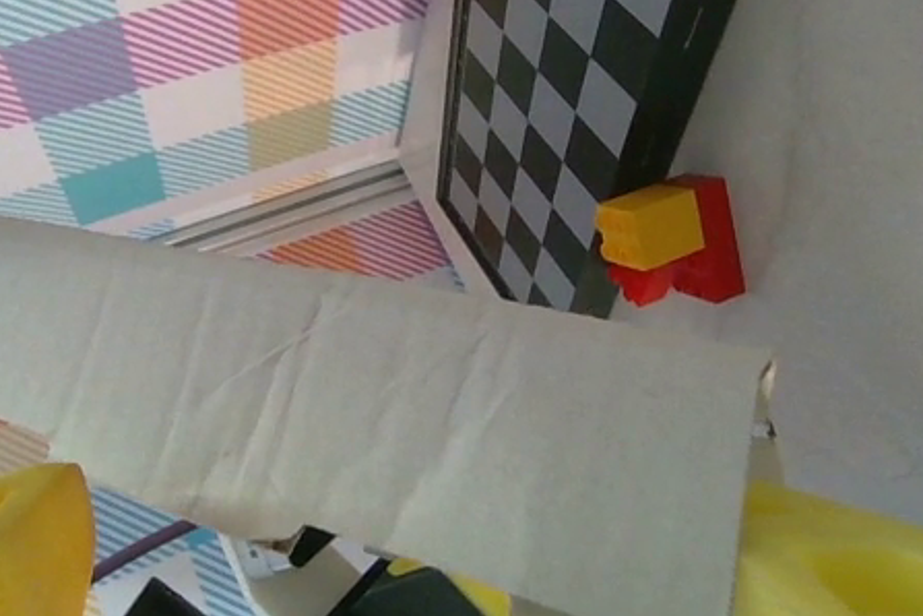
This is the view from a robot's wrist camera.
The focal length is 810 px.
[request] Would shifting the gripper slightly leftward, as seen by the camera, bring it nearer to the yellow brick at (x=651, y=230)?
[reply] no
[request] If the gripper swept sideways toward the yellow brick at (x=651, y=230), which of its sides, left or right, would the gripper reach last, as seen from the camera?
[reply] right
